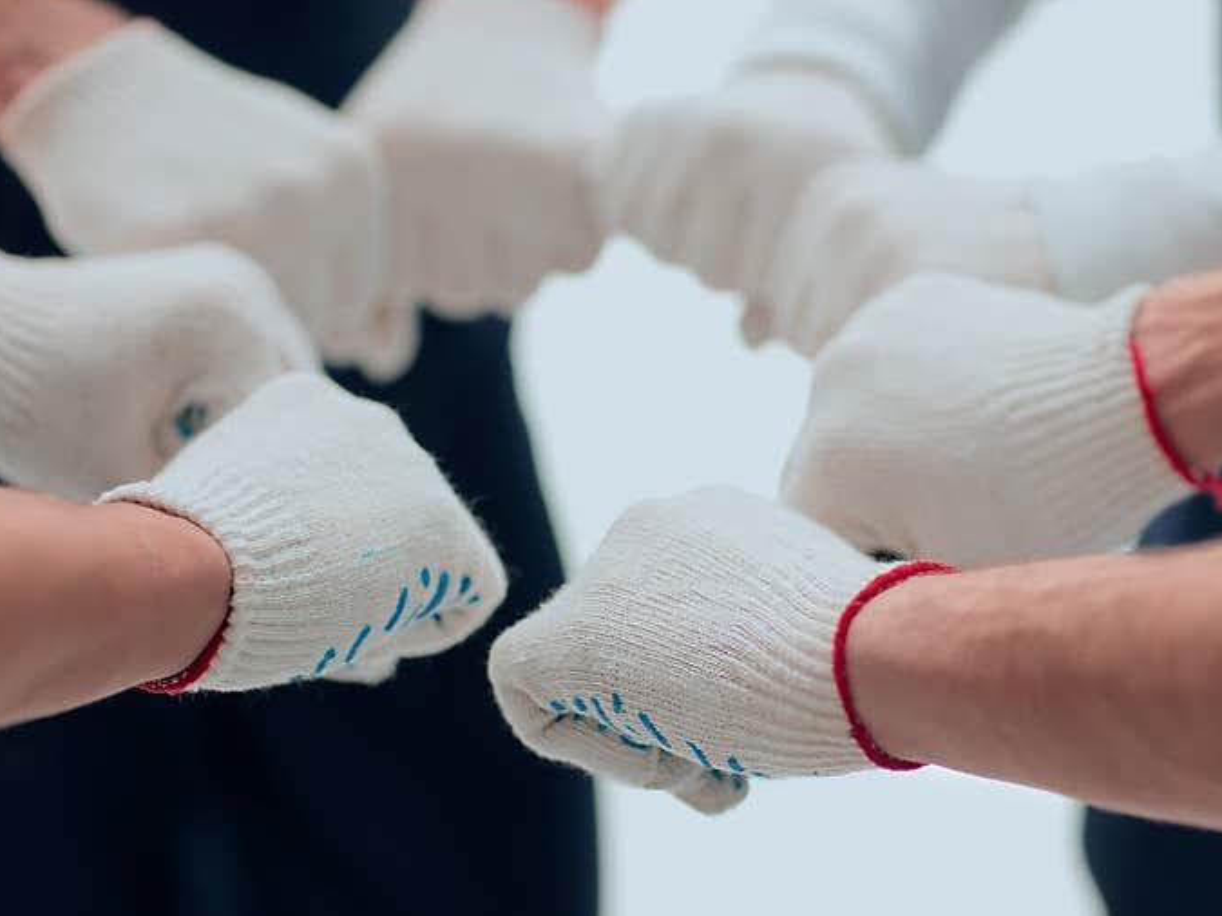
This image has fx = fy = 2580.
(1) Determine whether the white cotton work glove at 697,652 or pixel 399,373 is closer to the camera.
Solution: The white cotton work glove at 697,652.
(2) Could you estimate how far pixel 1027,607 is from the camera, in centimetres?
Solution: 69.3cm.
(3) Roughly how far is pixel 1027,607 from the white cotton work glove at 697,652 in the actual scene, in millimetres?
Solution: 131mm.
